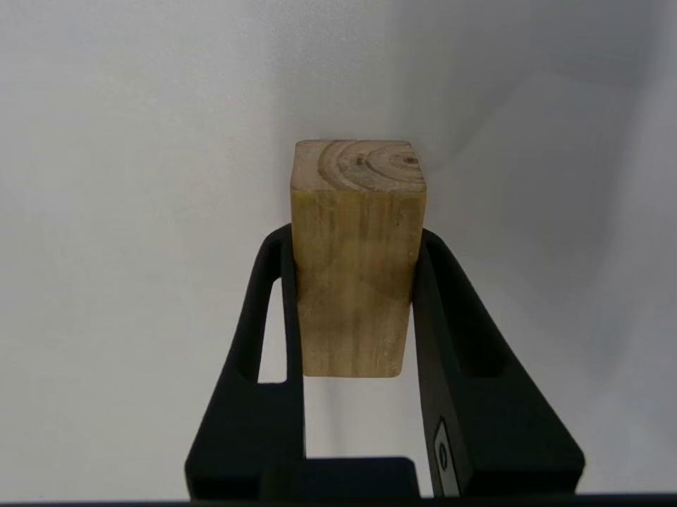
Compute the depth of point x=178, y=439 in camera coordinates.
0.214 m
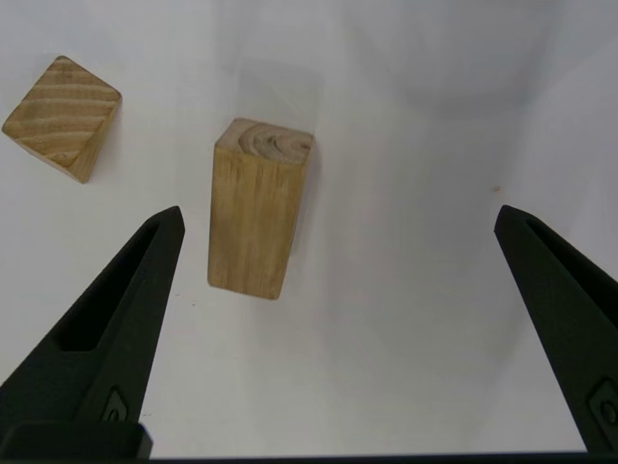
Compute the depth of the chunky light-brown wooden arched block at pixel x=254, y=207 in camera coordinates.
0.140 m
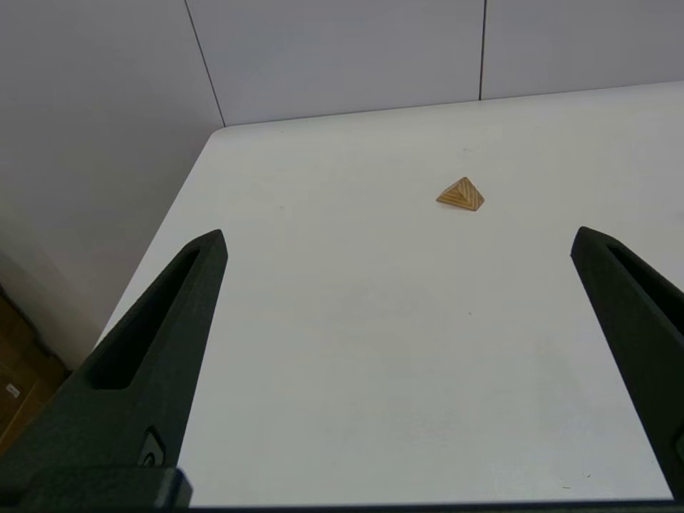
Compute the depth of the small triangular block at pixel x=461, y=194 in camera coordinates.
0.484 m
